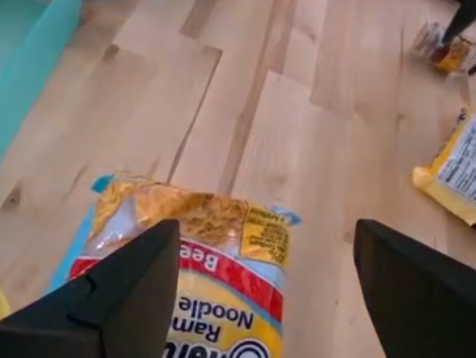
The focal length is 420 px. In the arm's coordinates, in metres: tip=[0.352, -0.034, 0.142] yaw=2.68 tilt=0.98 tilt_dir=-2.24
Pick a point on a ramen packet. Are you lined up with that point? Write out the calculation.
Ramen packet: at (196, 282)
Where the gripper would land, going straight down: (185, 330)
Offset right in the picture ≈ 0.004 m
Offset up in the picture ≈ 0.023 m
Picture right, in the arm's axes = (cos(yaw), sin(yaw)) = (cos(2.68), sin(2.68)) = (-0.895, 0.445)
Picture up, in the arm's axes = (-sin(yaw), cos(yaw)) = (-0.445, -0.895)
Move = offset right * picture right + offset up * picture up = 0.004 * (-0.895, 0.445) + 0.023 * (-0.445, -0.895) = (-0.014, -0.019) m
New position = tip + move = (0.352, -0.034) + (-0.014, -0.019) = (0.338, -0.053) m
Distance to move = sqrt((-0.014)^2 + (-0.019)^2) = 0.024 m
Lined up (within 0.02 m)? 0.024 >= 0.02, so no
